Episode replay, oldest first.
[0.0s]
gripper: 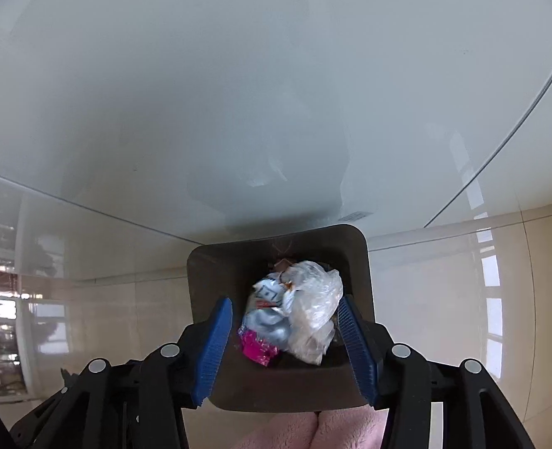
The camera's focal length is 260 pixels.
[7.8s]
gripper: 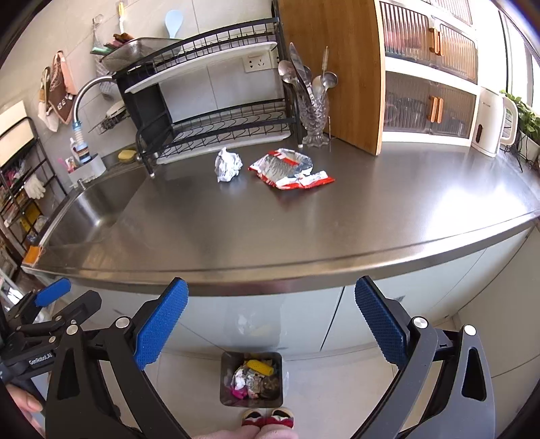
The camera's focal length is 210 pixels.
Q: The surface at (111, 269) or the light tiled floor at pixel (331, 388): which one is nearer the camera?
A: the surface at (111, 269)
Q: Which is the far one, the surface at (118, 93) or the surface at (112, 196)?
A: the surface at (112, 196)
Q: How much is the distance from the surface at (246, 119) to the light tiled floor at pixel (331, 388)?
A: 1090mm
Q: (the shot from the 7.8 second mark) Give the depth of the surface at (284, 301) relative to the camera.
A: 321mm
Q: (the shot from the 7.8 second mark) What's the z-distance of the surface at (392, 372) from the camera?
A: 636mm
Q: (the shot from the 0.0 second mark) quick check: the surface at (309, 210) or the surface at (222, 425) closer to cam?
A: the surface at (309, 210)
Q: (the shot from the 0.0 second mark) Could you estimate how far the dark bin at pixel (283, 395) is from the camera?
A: 261mm
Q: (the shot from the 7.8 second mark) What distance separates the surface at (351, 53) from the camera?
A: 288mm
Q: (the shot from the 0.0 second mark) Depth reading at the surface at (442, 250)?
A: 493mm
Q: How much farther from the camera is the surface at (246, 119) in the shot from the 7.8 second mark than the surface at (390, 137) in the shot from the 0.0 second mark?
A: 433mm
